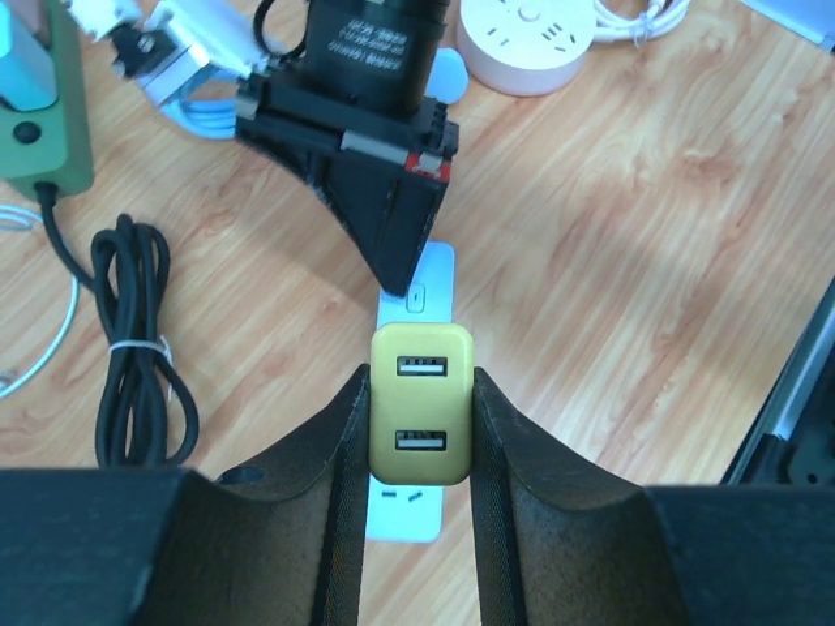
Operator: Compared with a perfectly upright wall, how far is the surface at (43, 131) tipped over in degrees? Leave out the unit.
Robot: 88
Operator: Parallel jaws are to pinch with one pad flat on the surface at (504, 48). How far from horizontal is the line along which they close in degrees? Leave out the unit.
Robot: 89
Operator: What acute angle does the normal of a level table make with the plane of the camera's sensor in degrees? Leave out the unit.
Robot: 74
